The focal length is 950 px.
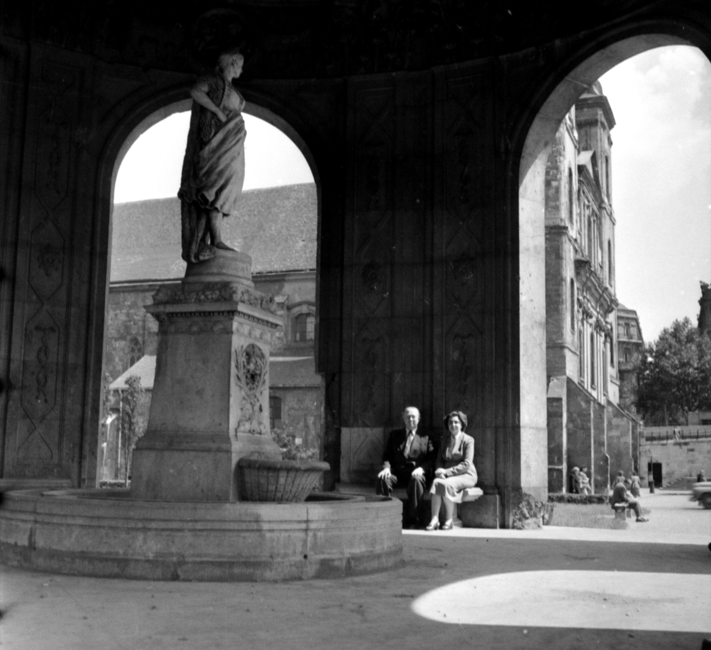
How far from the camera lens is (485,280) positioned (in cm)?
1303

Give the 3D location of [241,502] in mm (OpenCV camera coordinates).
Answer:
(-859, 1341, 7121)

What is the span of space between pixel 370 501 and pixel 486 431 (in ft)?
17.0

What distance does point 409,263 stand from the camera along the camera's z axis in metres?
13.5

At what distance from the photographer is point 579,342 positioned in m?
39.0

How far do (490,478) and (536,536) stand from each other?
1.61 m

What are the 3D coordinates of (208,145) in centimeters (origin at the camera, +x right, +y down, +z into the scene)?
(-134, -164, 864)

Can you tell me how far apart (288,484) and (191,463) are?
82cm

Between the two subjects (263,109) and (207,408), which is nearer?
(207,408)

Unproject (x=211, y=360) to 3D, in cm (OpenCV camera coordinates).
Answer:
(-122, 30, 804)

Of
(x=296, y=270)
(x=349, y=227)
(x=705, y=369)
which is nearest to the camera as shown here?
(x=349, y=227)

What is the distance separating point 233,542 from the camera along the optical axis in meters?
6.73

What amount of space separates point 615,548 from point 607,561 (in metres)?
1.30

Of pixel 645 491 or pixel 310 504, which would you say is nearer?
pixel 310 504

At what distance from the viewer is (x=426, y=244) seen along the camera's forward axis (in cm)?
1345

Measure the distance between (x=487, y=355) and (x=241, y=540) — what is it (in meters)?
6.76

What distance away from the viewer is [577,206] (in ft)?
129

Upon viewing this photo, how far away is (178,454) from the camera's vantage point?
310 inches

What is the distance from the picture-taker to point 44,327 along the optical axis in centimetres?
1316

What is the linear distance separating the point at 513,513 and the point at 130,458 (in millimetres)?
31101

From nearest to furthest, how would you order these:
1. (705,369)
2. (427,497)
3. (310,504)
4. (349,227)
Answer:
(310,504) < (427,497) < (349,227) < (705,369)

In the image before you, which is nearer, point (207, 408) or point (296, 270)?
point (207, 408)

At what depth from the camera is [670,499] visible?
35.5 m
